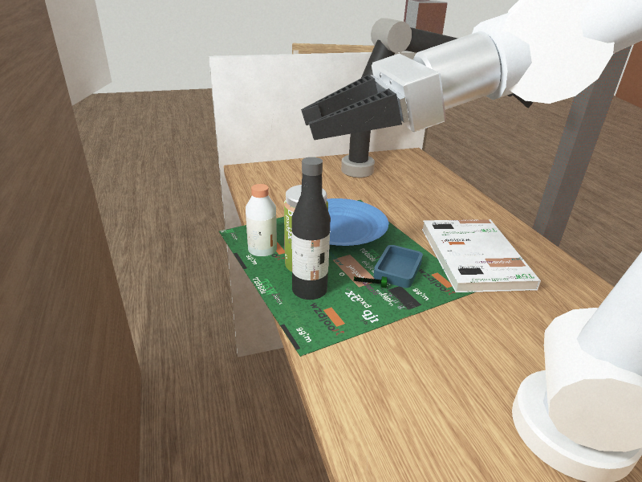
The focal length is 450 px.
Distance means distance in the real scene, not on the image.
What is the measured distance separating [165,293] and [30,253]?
4.202ft

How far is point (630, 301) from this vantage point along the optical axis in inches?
16.78

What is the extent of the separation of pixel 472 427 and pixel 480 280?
0.284 meters

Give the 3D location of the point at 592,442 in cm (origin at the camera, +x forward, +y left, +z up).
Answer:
(47.7, -28.7, -21.2)

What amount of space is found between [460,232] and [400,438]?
19.06 inches

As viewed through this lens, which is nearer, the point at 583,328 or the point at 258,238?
the point at 583,328

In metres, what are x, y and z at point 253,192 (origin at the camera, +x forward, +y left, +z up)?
(0.799, 0.120, 0.086)

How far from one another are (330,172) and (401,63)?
733mm

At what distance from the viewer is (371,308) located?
0.731 metres

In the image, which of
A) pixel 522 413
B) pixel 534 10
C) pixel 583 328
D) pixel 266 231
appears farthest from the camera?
pixel 266 231

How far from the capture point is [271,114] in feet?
3.908

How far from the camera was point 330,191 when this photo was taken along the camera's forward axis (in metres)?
1.102

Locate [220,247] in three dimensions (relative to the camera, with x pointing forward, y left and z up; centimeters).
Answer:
(219.8, 49.0, -3.3)

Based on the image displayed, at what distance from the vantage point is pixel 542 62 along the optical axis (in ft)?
1.453

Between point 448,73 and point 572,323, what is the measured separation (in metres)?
0.313

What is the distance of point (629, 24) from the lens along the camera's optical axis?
15.59 inches

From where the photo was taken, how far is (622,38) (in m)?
0.410

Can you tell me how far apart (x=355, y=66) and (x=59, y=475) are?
1.071 meters

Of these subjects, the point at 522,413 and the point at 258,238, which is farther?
the point at 258,238

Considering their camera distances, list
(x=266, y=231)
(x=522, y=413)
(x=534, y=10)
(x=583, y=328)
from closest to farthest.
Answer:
(x=534, y=10) → (x=583, y=328) → (x=522, y=413) → (x=266, y=231)

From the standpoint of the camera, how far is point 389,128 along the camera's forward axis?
1.319 metres

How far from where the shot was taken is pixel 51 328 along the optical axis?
27.10 inches

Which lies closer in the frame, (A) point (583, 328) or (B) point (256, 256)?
(A) point (583, 328)
